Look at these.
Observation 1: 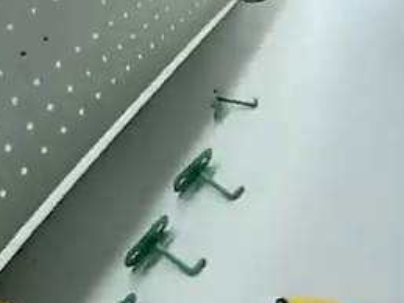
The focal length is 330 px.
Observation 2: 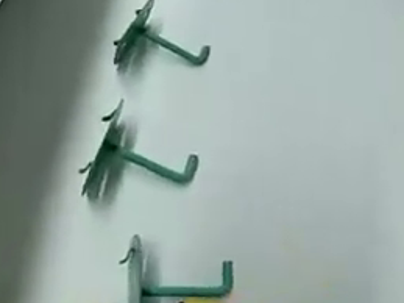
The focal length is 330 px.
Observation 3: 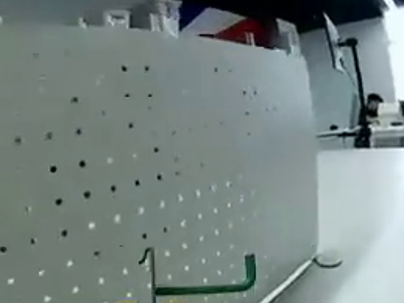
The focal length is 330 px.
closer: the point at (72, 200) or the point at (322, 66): the point at (72, 200)
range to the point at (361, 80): 2123 mm
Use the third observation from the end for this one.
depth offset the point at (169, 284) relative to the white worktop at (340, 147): -63 mm
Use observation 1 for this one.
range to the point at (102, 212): 257 mm
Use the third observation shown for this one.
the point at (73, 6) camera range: 2764 mm
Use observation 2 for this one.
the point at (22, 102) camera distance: 152 mm
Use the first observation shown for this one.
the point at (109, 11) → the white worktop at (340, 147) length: 245 mm
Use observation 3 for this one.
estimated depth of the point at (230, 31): 4502 mm
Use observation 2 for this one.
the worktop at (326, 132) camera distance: 165 mm
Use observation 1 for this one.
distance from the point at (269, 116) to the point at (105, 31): 175 mm
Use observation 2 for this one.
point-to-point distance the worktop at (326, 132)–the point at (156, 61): 97 mm
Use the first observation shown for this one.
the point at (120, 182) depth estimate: 280 mm
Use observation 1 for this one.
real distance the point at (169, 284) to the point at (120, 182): 111 mm
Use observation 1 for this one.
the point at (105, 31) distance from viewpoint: 290 mm
